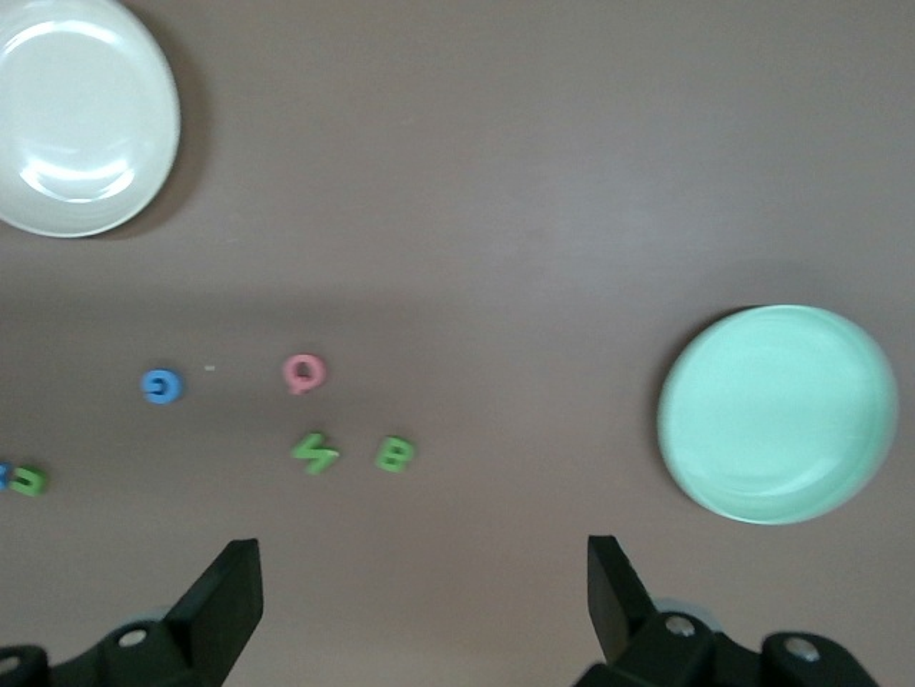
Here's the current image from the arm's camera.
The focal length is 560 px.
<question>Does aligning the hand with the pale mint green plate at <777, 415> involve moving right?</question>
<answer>yes</answer>
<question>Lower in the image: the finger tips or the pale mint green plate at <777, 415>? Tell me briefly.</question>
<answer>In the image, the finger tips appear lower than the pale mint green plate at <777, 415>.</answer>
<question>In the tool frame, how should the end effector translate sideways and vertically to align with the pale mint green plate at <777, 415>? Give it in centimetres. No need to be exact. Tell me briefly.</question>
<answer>You'd move 30 centimeters to the right and 4 centimeters down.</answer>
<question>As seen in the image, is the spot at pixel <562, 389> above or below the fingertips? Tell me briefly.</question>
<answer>The spot at pixel <562, 389> appears above the fingertips in the image.</answer>
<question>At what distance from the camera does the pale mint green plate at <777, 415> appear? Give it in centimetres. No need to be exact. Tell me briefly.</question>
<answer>It's roughly 50 centimeters from the lens.</answer>
